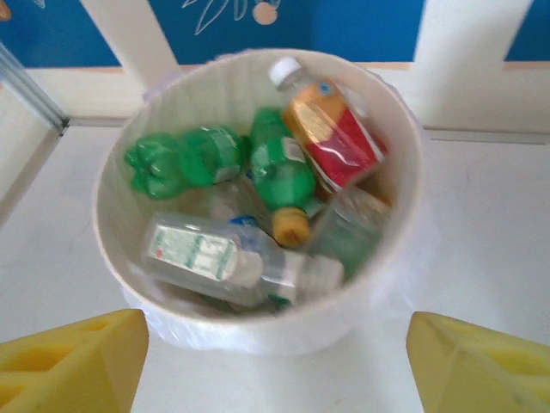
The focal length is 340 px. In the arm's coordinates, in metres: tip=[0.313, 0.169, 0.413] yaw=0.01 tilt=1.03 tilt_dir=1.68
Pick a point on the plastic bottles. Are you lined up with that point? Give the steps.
Plastic bottles: pixel (279, 168)
Going straight down, the gripper lands at: (326, 395)
Offset right in the picture ~ -0.021 m
Offset up in the picture ~ 0.170 m
Picture right, in the arm's axes = (cos(yaw), sin(yaw)) = (cos(0.01), sin(0.01)) = (1.000, 0.010)
Picture up, in the arm's axes = (-sin(yaw), cos(yaw)) = (-0.010, 1.000)
Move = offset right * picture right + offset up * picture up = -0.021 * (1.000, 0.010) + 0.170 * (-0.010, 1.000) = (-0.023, 0.170) m
Target = tip + move = (0.313, 0.169) + (-0.023, 0.170) = (0.290, 0.339) m
Distance to move = sqrt((-0.023)**2 + 0.170**2) = 0.172 m
Lined up (within 0.02 m)? 0.172 >= 0.02, so no
